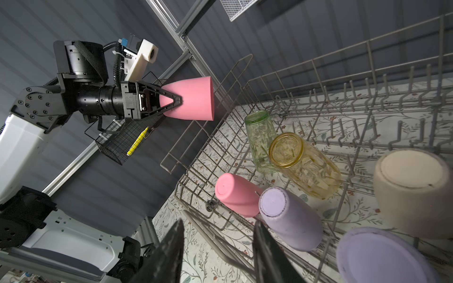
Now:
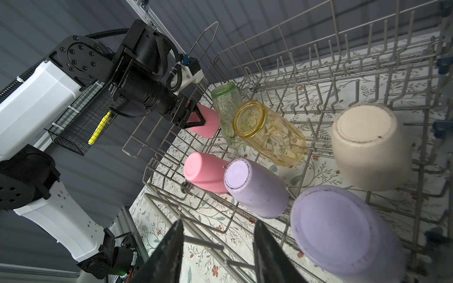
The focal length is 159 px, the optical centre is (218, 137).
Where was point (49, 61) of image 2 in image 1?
moved
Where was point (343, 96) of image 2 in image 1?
[380, 131]
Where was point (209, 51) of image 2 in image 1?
[238, 77]
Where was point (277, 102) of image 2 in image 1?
[307, 130]
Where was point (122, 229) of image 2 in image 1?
[145, 239]
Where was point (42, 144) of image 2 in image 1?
[89, 151]
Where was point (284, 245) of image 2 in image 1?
[317, 282]
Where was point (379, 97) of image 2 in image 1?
[424, 136]
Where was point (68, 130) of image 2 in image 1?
[110, 140]
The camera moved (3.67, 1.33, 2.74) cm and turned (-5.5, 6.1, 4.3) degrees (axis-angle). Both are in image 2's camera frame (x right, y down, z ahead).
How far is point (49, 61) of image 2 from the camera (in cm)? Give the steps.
Same point in image 1: it moved, so can't triangulate
Depth: about 23.9 cm
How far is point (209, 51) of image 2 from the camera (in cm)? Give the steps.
Same point in image 1: (238, 77)
Lens distortion: small, but non-square pixels can throw off triangulation
Depth: about 74.4 cm
